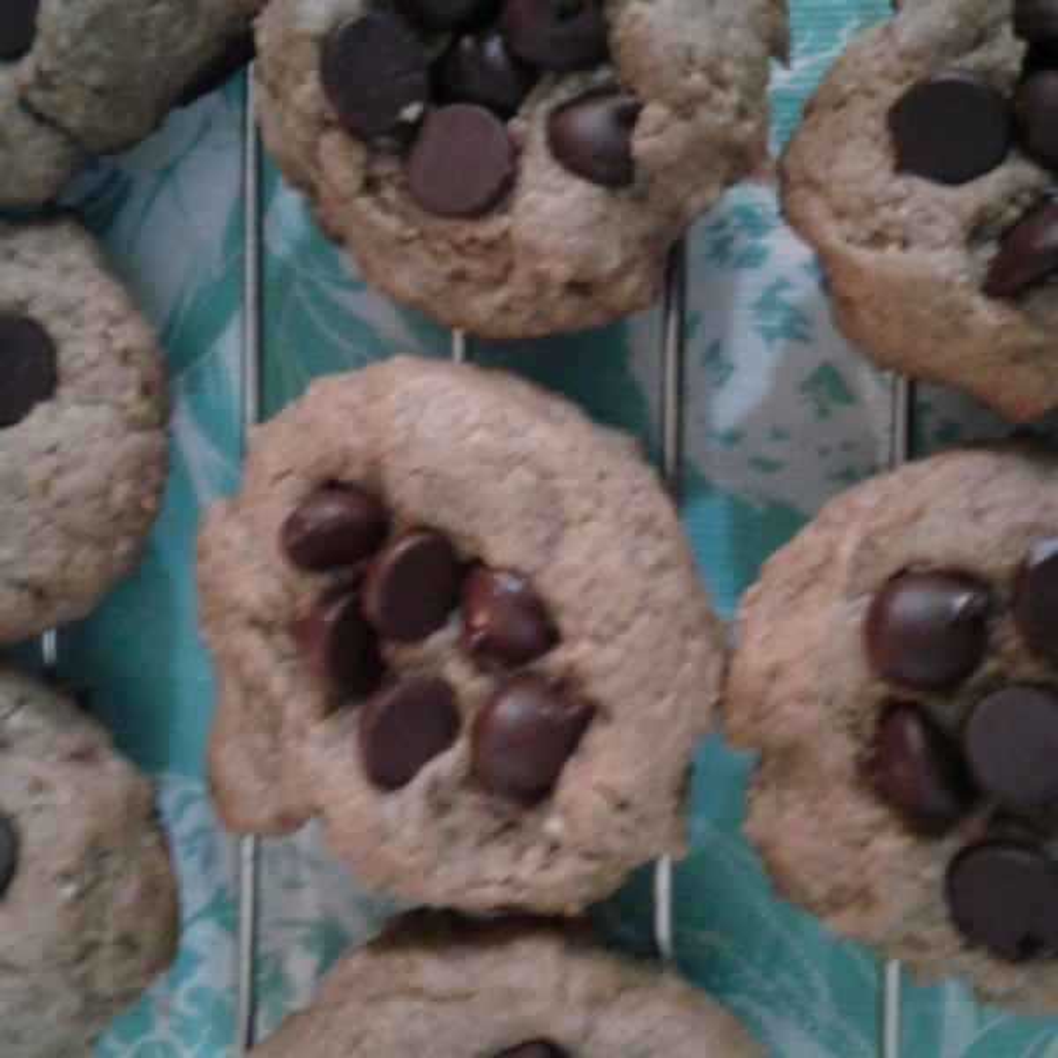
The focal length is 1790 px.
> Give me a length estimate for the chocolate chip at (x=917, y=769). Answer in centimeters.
Maybe 1.1 cm.
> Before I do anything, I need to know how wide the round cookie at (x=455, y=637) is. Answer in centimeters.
5.1 cm wide.
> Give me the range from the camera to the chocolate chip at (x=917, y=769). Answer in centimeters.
14.9 cm, roughly.
